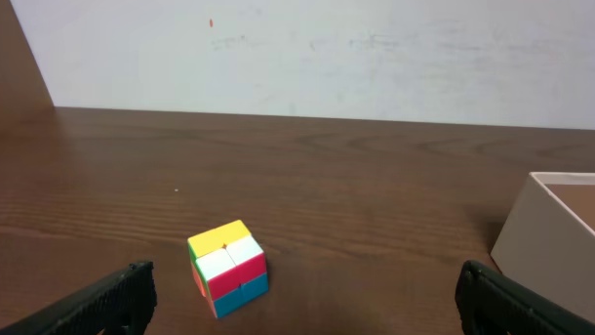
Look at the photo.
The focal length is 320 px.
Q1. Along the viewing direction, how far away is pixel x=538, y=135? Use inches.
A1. 22.1 in.

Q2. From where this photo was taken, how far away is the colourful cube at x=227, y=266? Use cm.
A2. 24.3 cm.

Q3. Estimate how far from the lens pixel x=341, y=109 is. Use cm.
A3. 59.3 cm.

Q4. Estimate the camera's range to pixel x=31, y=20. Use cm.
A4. 55.5 cm.

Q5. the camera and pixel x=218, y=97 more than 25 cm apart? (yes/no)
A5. Yes.

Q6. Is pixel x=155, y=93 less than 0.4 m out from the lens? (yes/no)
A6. No.

